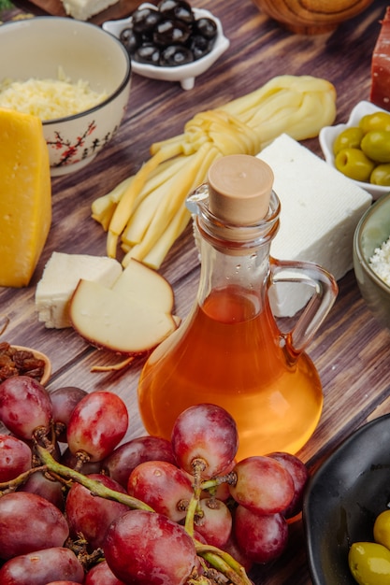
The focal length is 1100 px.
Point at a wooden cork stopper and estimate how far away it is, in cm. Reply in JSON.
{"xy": [239, 189], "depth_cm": 42.8}
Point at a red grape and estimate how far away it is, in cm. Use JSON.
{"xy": [205, 438], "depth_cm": 44.7}
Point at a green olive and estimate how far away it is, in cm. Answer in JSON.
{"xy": [354, 164], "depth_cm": 63.9}
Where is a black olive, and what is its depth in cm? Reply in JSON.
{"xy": [171, 33], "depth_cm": 72.1}
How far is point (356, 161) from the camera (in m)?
0.639
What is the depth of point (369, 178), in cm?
65.0
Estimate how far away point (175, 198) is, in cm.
64.6
